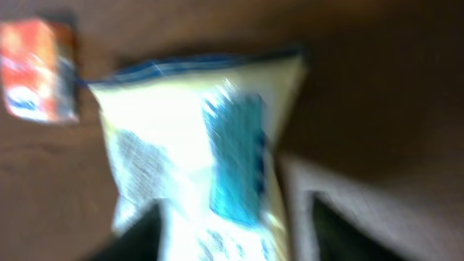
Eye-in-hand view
Say whether the red packet is left of the gripper.
Answer: yes
Looking through the wrist camera, do I go up or down to face the red packet head-on?
Answer: up
How far in front of the tool tip does the red packet sit along the gripper's pointing direction, ignoring sideways offset, in inches? Just the number.
Answer: 4.5
